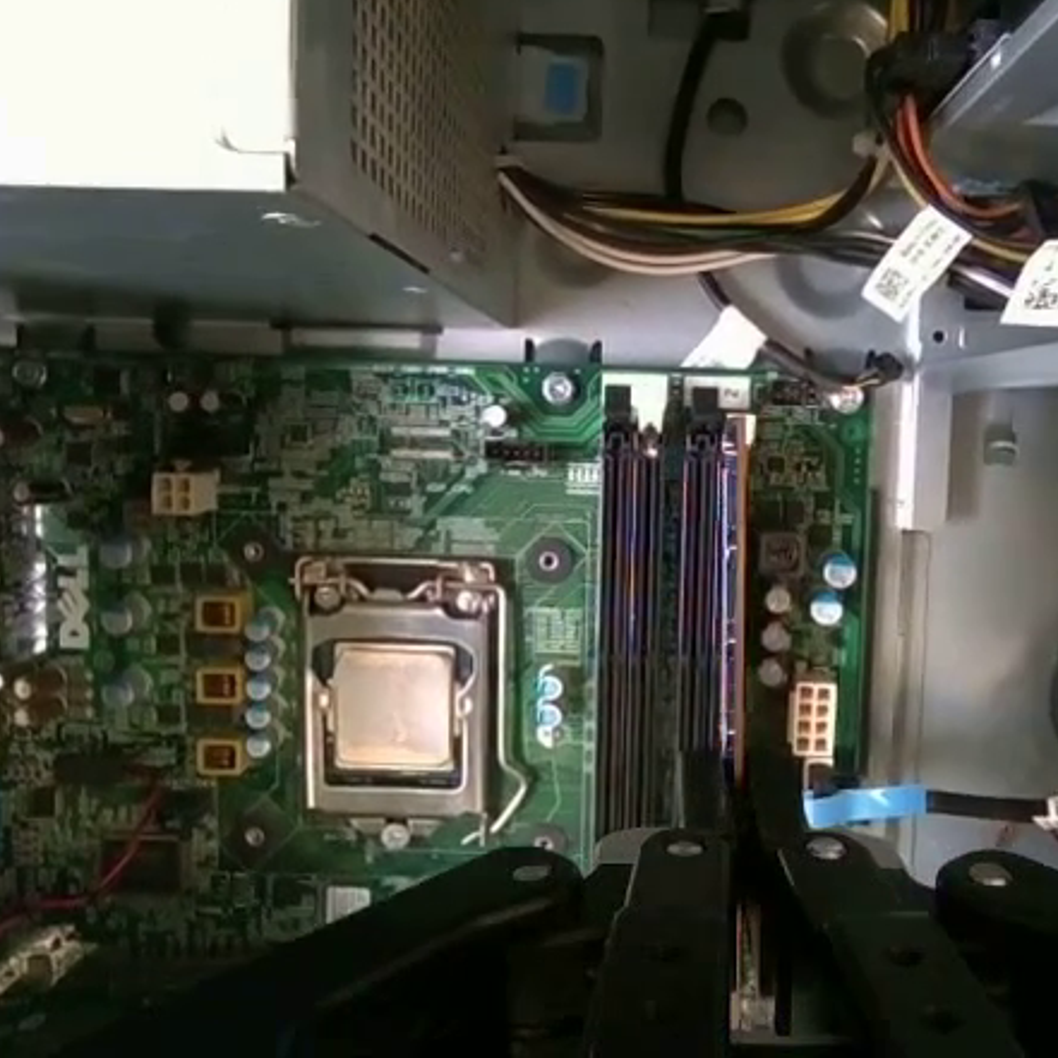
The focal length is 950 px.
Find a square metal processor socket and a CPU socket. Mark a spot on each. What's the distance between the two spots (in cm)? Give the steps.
Square metal processor socket: at (389, 687), depth ≈ 23.8 cm
CPU socket: at (401, 632), depth ≈ 23.8 cm
Offset in the image plane ≈ 1.4 cm
Depth offset = 23.8 - 23.8 = 0.0 cm
Distance = √(offset in the image plane² + depth offset²) = √(1.4² + 0.0²) = 1.4 cm
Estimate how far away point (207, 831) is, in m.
0.25
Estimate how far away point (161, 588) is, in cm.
24.0
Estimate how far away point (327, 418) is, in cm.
23.8
